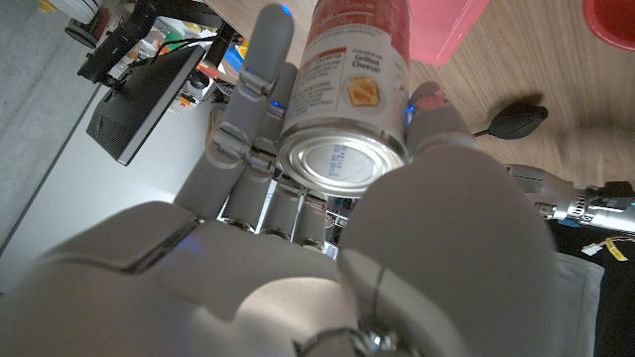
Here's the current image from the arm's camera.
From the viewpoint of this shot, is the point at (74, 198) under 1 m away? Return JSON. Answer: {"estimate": false}
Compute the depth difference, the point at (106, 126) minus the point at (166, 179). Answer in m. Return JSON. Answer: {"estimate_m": -1.25}
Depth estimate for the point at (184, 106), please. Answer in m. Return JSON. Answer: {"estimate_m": 1.98}
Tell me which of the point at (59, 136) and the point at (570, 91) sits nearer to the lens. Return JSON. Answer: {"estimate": "point at (570, 91)"}
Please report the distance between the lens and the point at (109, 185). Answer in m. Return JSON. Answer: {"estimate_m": 1.74}
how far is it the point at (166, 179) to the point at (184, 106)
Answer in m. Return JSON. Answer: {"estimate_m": 0.63}
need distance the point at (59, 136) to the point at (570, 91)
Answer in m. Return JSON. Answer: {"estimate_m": 2.39}
